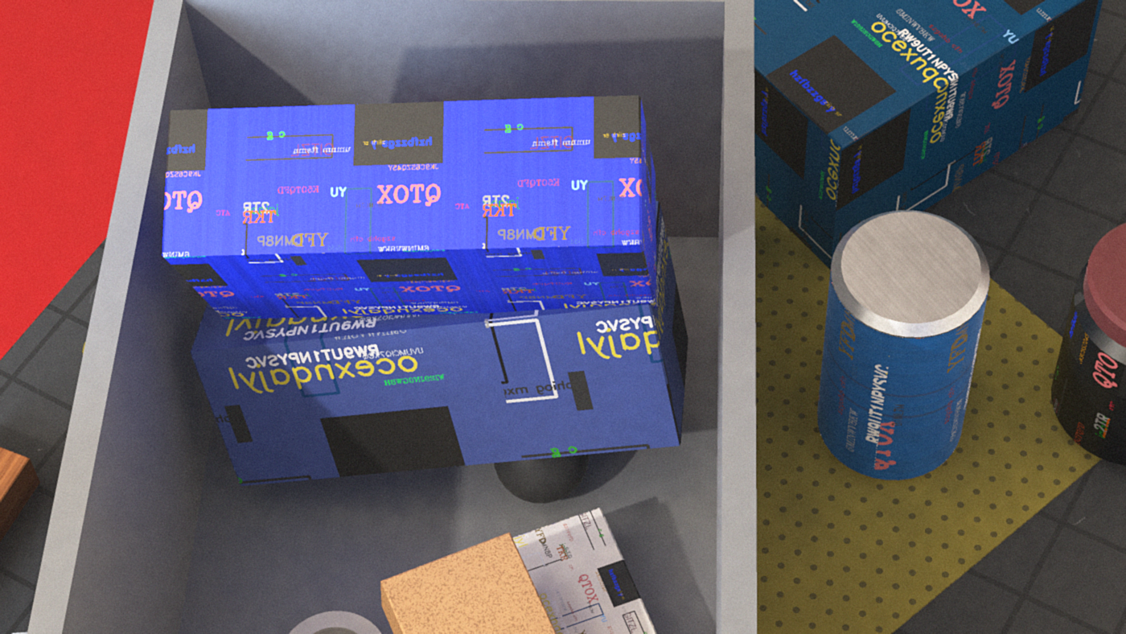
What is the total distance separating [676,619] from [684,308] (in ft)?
0.546

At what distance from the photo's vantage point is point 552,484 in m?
1.004

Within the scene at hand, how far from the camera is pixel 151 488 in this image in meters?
0.947

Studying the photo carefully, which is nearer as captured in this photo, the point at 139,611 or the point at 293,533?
the point at 139,611

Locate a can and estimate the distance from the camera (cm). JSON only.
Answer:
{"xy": [900, 343], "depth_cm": 94.2}

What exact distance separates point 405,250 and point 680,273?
0.272 m

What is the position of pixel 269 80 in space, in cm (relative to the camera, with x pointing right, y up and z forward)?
(-13.3, 10.7, 103.4)

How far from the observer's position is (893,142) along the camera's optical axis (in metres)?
1.055

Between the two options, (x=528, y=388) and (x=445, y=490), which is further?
(x=445, y=490)

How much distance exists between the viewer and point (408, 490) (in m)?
1.039

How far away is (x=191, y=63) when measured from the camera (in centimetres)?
101.1

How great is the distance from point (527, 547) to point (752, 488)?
6.86 inches

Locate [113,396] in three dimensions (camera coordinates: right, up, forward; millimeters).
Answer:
(-174, -31, 883)

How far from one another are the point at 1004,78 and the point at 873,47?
0.225 feet

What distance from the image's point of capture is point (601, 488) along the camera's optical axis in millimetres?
1035

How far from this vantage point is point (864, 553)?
1014 mm

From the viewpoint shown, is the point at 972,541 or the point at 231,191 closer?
the point at 231,191

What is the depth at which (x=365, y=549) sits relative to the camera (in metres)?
1.022
